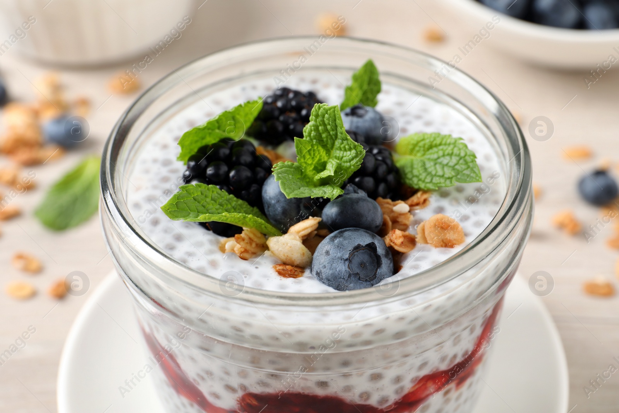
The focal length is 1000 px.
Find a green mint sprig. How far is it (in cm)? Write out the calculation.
Location: (215, 208)
Opposite edges: (168, 199), (281, 233)
Size in pixels = √((281 - 168)² + (233 - 199)²) = 118 px
True size ≈ 2.4 cm
Distance = focal length × true size / size in pixels = 1000 × 2.4 / 118 = 20.3 cm
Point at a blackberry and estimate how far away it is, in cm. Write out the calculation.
Location: (229, 175)
Opposite edges: (221, 140), (242, 230)
Size in pixels = √((242 - 221)² + (230 - 140)²) = 92 px
True size ≈ 1.9 cm
Distance = focal length × true size / size in pixels = 1000 × 1.9 / 92 = 20.7 cm
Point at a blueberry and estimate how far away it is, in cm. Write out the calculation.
Location: (351, 260)
Opposite edges: (312, 263), (392, 257)
Size in pixels = √((392 - 312)² + (263 - 257)²) = 80 px
True size ≈ 1.6 cm
Distance = focal length × true size / size in pixels = 1000 × 1.6 / 80 = 20.0 cm
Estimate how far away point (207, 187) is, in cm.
20.7
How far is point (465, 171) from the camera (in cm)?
21.6
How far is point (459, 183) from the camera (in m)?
0.220
